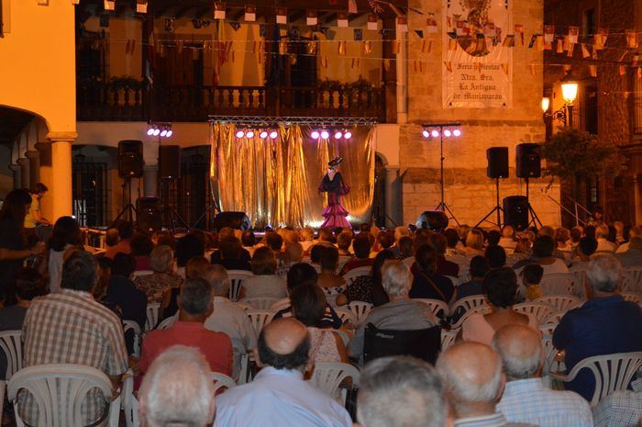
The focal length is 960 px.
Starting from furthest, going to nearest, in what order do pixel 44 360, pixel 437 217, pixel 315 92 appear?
pixel 315 92 → pixel 437 217 → pixel 44 360

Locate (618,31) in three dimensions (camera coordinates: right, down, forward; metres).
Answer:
(8.12, -4.95, 26.22)

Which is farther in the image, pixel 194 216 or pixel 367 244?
pixel 194 216

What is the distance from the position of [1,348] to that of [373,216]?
16574 millimetres

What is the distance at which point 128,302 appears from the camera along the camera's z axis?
6.90 meters

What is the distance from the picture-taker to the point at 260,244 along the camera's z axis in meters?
11.2

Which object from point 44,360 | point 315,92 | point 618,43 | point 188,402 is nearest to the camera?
point 188,402

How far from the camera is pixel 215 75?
2081 centimetres

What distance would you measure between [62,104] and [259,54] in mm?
8918

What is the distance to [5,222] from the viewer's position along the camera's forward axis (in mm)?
8414

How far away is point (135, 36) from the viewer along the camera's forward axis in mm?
22203

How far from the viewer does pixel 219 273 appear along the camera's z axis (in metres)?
6.19

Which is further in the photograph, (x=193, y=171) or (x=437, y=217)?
(x=193, y=171)

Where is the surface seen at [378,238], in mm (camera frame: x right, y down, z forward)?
(697, 301, 11695)

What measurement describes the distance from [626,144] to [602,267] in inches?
845

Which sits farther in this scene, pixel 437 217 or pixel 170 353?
pixel 437 217

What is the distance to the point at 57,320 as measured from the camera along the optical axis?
4797mm

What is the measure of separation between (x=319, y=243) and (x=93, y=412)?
20.1 ft

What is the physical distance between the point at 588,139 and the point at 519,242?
36.7ft

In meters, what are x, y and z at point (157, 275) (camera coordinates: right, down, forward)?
(-1.29, 0.49, 7.58)

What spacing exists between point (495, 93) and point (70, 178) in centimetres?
1121

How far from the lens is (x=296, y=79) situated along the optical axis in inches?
912

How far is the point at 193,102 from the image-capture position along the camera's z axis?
21.2 m
